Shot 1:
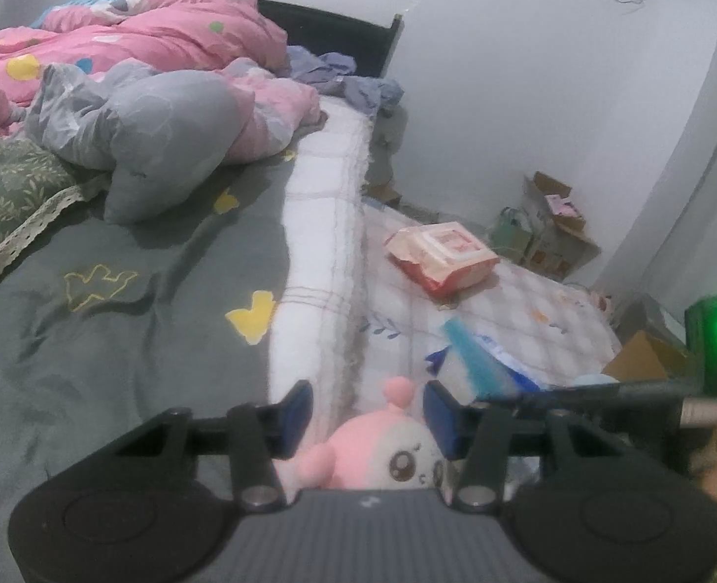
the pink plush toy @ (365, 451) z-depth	0.219 m
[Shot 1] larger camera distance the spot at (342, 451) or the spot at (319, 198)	the spot at (319, 198)
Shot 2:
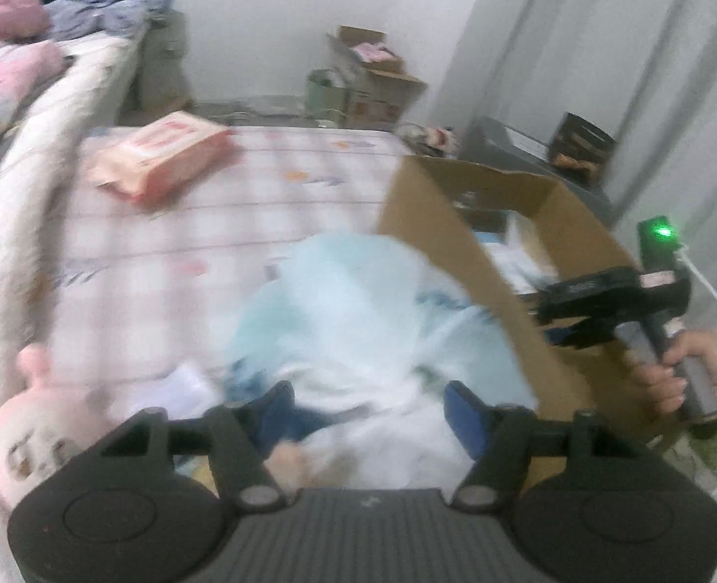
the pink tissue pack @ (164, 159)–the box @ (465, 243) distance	0.351 m
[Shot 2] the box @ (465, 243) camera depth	0.299 m
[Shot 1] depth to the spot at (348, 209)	0.506 m
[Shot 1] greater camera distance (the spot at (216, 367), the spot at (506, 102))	the spot at (506, 102)
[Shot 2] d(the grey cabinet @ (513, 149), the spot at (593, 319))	1.012 m
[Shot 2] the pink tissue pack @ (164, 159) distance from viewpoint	0.376 m
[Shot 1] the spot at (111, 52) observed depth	0.688 m
